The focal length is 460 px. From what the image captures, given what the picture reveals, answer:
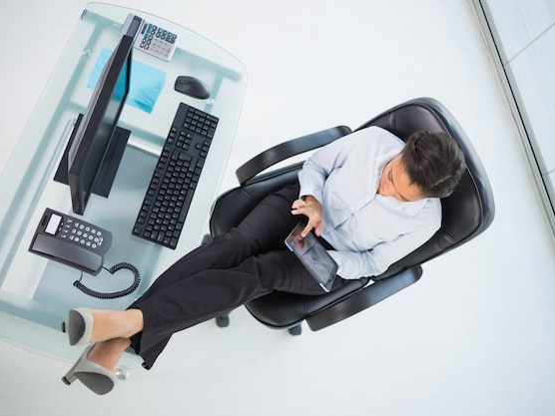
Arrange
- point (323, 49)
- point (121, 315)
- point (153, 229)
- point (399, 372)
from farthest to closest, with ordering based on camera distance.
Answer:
point (323, 49)
point (399, 372)
point (153, 229)
point (121, 315)

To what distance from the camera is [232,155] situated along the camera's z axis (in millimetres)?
2386

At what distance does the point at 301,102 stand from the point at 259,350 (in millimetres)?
1360

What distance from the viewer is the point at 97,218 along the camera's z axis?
1484mm

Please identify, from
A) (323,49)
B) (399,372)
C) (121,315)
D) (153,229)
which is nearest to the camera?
(121,315)

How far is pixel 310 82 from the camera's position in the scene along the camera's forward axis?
2644 millimetres

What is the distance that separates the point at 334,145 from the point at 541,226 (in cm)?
172

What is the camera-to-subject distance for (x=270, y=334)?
7.07 feet

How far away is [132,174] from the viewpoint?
1.57 meters

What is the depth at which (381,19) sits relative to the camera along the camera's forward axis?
114 inches

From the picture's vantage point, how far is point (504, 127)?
2.87m

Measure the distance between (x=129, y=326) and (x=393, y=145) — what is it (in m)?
1.00

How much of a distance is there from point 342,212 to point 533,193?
1690mm

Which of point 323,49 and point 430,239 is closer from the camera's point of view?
point 430,239

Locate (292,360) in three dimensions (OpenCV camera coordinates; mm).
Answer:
(72, 713, 2144)

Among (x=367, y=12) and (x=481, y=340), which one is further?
(x=367, y=12)

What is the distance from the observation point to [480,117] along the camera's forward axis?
287 cm

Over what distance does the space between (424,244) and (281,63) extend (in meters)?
1.51

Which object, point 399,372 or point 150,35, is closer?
point 150,35

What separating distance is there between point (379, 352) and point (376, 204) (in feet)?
3.36

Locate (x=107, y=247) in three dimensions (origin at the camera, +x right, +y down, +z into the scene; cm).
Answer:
(-53, 12, 140)

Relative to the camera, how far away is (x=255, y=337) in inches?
83.9

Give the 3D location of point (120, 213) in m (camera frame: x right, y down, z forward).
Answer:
(-0.52, 0.02, 1.51)
